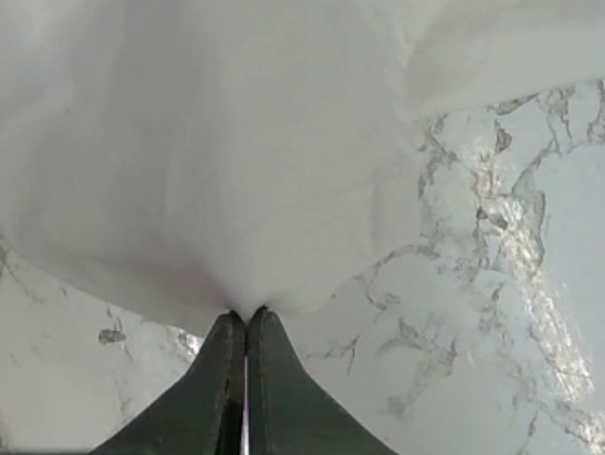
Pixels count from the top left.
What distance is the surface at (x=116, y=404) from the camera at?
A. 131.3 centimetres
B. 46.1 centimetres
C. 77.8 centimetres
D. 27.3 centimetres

D. 27.3 centimetres

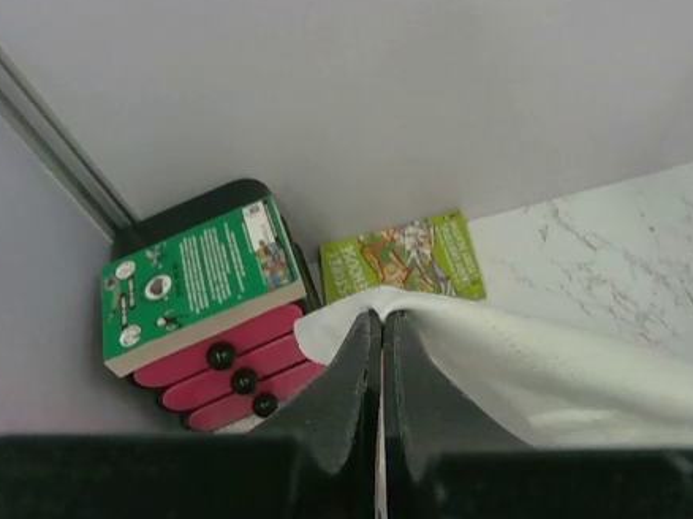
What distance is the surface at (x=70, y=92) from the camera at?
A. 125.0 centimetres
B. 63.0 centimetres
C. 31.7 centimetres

B. 63.0 centimetres

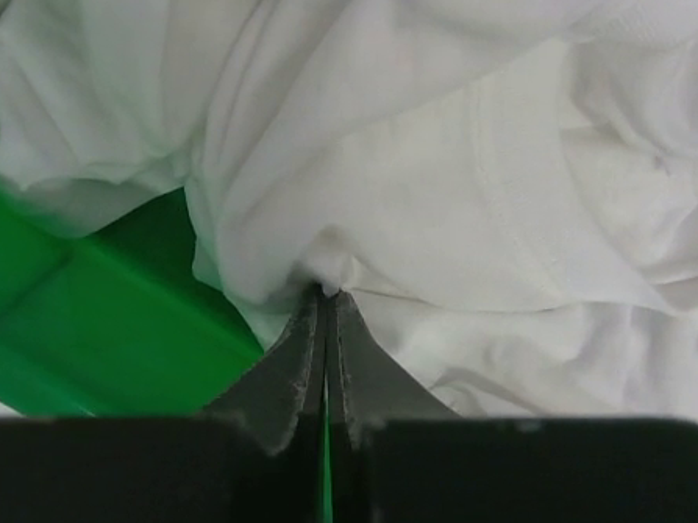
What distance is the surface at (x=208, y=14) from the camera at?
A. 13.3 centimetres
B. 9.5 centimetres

A. 13.3 centimetres

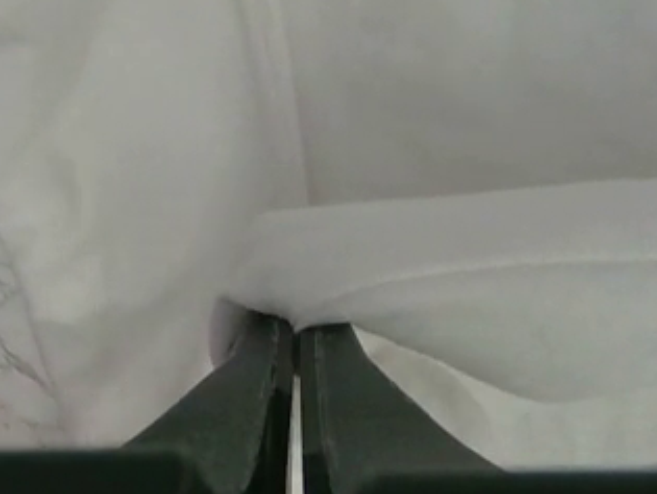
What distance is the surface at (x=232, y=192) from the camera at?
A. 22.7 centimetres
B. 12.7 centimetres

A. 22.7 centimetres

